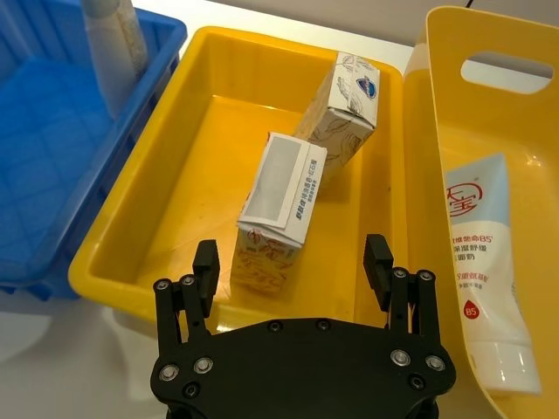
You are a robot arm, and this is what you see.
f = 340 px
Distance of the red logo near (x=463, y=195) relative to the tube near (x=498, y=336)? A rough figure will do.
11 centimeters
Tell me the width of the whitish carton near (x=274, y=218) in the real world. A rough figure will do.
3 centimeters
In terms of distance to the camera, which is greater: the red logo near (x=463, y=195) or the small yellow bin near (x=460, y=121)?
The small yellow bin
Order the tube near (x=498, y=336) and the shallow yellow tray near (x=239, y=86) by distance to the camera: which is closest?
The tube
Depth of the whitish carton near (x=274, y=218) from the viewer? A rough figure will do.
16 centimeters
